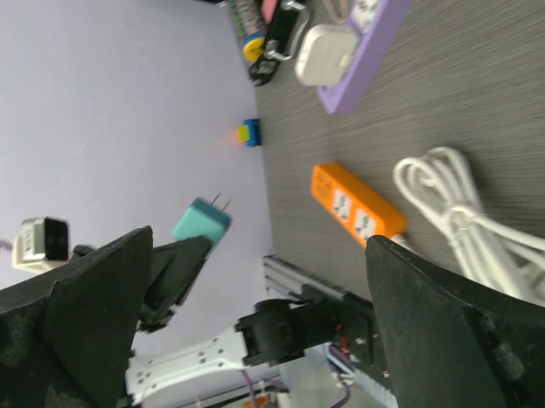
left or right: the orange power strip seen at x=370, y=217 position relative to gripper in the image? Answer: right
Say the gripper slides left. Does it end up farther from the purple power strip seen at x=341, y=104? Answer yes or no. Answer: Yes
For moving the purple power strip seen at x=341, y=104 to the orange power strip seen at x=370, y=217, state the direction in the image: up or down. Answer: down
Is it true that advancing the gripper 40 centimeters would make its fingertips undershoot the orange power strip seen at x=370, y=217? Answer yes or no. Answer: No
